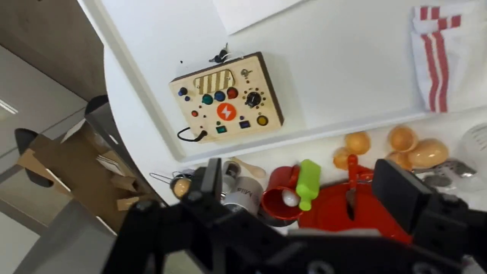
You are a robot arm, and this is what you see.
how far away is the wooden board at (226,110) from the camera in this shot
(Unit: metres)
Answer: 0.553 metres.
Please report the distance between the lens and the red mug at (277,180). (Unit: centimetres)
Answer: 58.4 centimetres.
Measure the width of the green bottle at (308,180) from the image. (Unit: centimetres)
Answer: 4.5 centimetres.
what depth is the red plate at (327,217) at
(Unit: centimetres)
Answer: 55.8 centimetres.
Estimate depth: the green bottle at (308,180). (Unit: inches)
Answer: 21.3 inches.
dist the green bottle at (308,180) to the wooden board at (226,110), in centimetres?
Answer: 21.1 centimetres.
